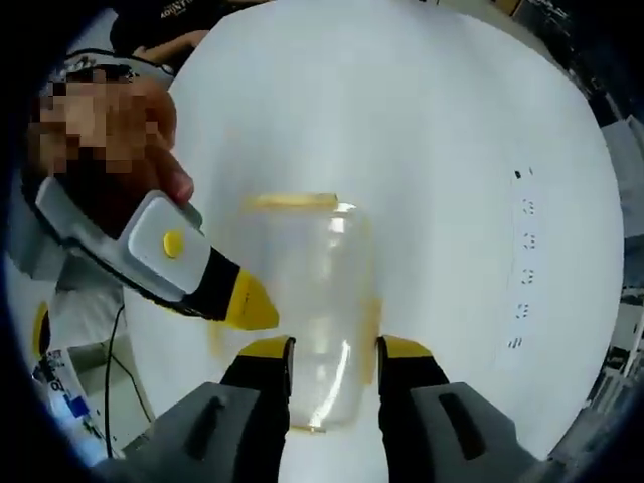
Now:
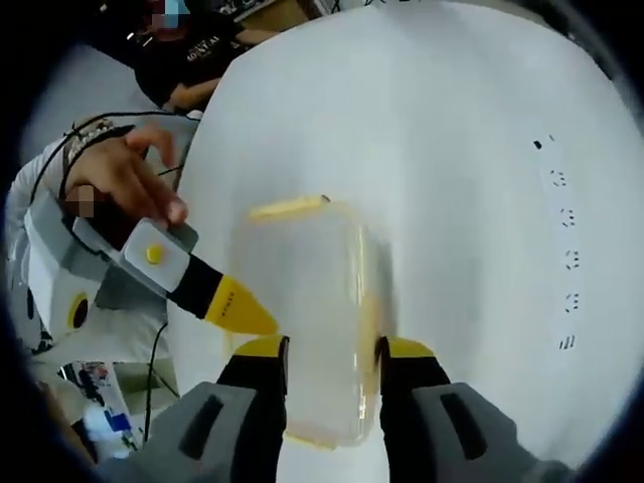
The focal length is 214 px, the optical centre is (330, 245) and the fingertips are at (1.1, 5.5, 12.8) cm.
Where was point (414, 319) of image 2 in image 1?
[395, 315]
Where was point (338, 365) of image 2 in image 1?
[332, 358]
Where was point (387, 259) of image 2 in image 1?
[378, 258]
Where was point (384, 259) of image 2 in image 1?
[377, 258]
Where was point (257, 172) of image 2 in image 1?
[241, 149]
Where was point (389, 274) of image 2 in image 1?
[378, 272]
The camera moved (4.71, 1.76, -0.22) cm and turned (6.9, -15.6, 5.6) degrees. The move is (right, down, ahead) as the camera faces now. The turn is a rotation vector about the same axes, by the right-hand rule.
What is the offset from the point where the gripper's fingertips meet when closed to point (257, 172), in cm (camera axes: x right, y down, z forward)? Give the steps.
In image 1: (241, 149)
Lens distortion: too large to triangulate
Estimated depth ≈ 25.9 cm
Right of the camera ≈ -9.7 cm
Down from the camera ≈ -9.6 cm
Offset = (right, down, depth) - fingertips = (-9.7, -9.6, 25.9) - (1.1, 5.5, 12.8) = (-10.8, -15.1, 13.1) cm
Between the fingers? no
